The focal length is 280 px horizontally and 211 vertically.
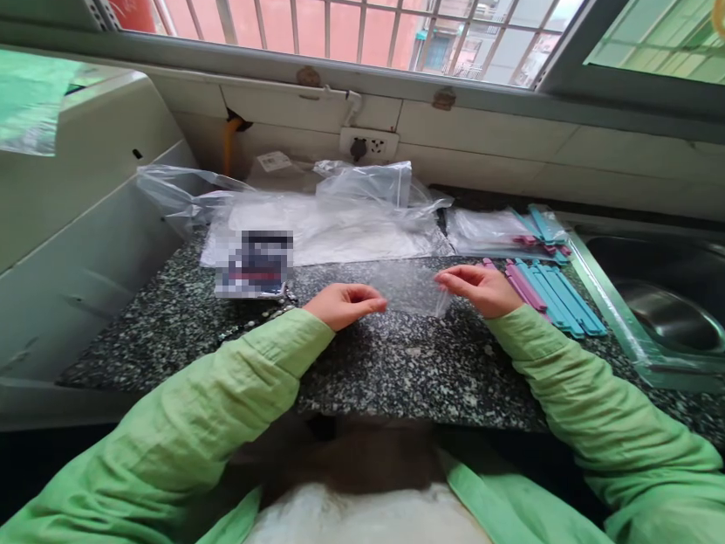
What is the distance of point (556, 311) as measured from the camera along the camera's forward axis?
39.6 centimetres

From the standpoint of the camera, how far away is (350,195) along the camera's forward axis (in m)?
0.49

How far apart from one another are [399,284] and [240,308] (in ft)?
0.74

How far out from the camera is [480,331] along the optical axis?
1.240 ft

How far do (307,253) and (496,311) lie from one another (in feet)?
0.95

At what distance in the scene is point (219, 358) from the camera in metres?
0.27

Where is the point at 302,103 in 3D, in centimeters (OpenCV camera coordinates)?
(-13.5, -50.4, 59.2)

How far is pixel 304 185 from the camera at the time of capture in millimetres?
571

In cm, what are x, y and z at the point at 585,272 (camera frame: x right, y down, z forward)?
(39.5, 0.0, 47.8)

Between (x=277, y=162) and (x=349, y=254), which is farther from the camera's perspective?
(x=277, y=162)

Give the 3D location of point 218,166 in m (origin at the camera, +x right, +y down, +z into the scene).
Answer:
(-0.308, -0.299, 0.579)

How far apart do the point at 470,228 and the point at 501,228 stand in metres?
0.07

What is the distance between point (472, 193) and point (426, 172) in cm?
13.3

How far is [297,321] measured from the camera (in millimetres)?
285

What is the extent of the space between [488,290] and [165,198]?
0.50 metres

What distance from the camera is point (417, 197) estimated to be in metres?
0.55

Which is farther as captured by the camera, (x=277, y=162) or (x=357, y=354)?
(x=277, y=162)

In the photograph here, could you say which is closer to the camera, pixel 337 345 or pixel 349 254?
pixel 337 345

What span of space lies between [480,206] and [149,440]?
65.8cm

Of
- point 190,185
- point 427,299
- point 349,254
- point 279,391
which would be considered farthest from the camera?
point 190,185

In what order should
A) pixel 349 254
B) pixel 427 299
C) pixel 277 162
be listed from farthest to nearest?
1. pixel 277 162
2. pixel 349 254
3. pixel 427 299

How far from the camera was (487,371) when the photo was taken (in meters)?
0.34

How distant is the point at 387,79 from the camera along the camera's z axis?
1.447 feet
